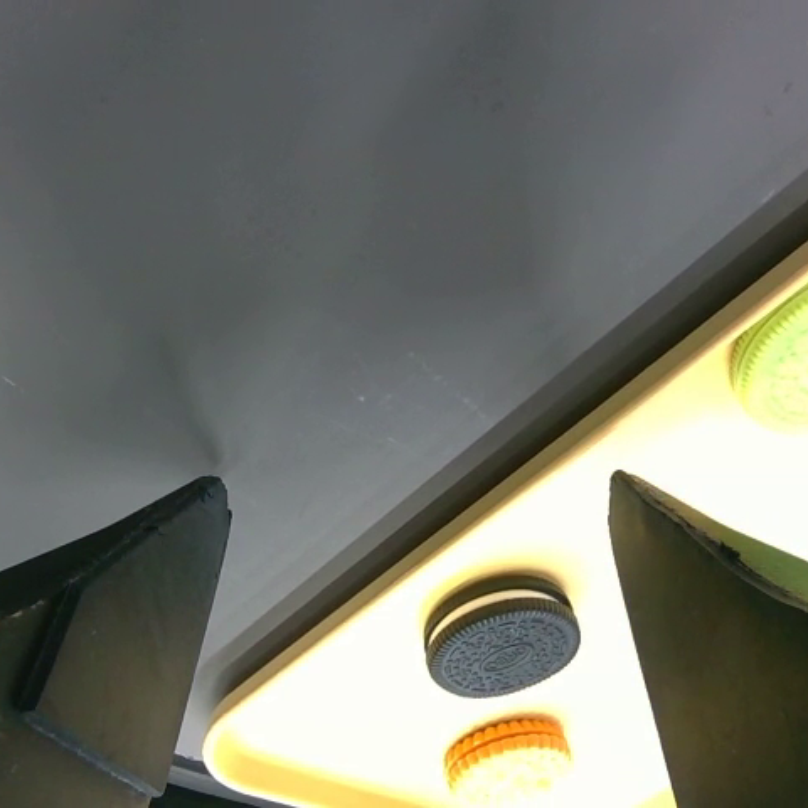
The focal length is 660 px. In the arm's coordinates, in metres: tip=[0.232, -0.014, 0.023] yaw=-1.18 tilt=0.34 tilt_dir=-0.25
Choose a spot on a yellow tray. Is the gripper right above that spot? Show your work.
Yellow tray: pixel (344, 724)
Spot straight below the gripper: (404, 454)
Gap right in the picture ≈ -0.023 m
Gap up in the picture ≈ -0.113 m
Picture right, in the arm's axes = (cos(yaw), sin(yaw)) = (cos(-1.18), sin(-1.18)) = (0.381, -0.925)
Picture up, in the arm's axes = (-sin(yaw), cos(yaw)) = (0.925, 0.381)
Move = gap right * picture right + gap up * picture up = -0.023 * (0.381, -0.925) + (-0.113) * (0.925, 0.381) = (-0.113, -0.022) m
New position = tip + move = (0.232, -0.014) + (-0.113, -0.022) = (0.119, -0.036) m
Length of the move = sqrt((-0.113)^2 + (-0.022)^2) = 0.115 m
Lined up (within 0.02 m)? 0.115 >= 0.02, so no
